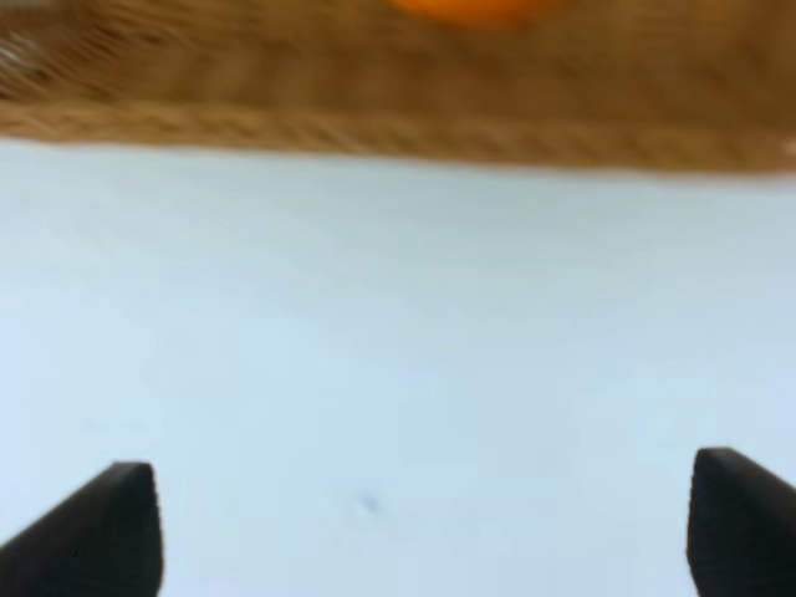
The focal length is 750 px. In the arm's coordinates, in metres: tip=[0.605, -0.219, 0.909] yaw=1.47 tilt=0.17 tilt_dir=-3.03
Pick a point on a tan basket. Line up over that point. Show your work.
Tan basket: pixel (639, 83)
Spot straight below the gripper: (422, 277)
Gap right in the image ~ 0.071 m
Gap up in the image ~ 0.071 m
Image right, in the arm's axes = (cos(yaw), sin(yaw)) = (cos(1.47), sin(1.47)) = (0.101, 0.995)
Image up, in the arm's axes = (-sin(yaw), cos(yaw)) = (-0.995, 0.101)
Move = gap right * image right + gap up * image up = 0.071 * (0.101, 0.995) + 0.071 * (-0.995, 0.101) = (-0.063, 0.078) m
New position = tip + move = (0.605, -0.219) + (-0.063, 0.078) = (0.542, -0.141) m
Length of the move = sqrt((-0.063)**2 + 0.078**2) = 0.100 m
Lined up before moving (within 0.02 m)? 0.100 >= 0.02, so no
